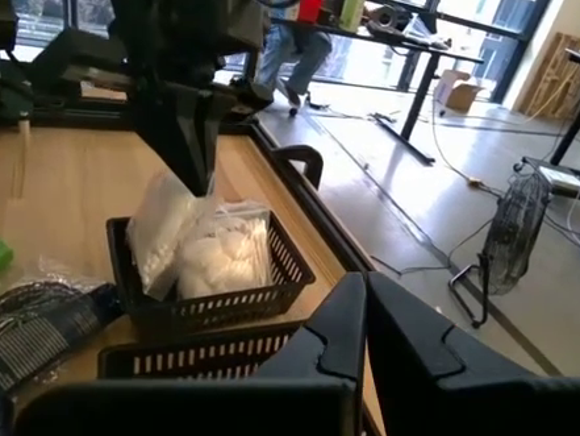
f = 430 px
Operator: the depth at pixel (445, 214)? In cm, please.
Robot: 244.7
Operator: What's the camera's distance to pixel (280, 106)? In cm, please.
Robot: 332.0
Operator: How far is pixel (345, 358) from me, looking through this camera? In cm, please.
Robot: 6.2
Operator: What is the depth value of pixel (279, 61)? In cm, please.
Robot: 283.9
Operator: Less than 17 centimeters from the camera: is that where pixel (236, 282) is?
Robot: no
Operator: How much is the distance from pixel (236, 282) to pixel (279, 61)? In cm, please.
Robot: 270.2
